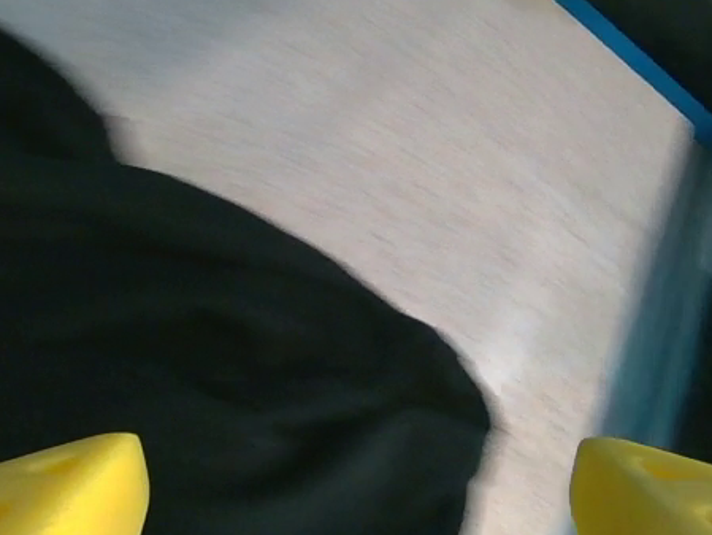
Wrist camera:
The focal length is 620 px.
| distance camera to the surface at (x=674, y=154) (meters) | 0.506 |
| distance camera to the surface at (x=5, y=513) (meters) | 0.071 |
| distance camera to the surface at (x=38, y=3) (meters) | 0.301 |
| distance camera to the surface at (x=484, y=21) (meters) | 0.469 |
